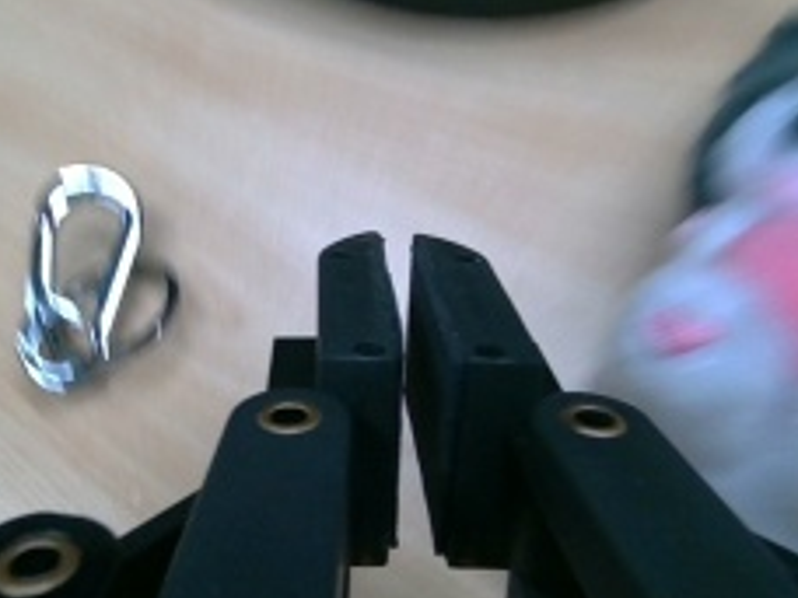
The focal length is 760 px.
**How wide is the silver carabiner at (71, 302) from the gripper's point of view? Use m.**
0.031 metres

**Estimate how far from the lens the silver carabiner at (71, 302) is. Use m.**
0.165 metres

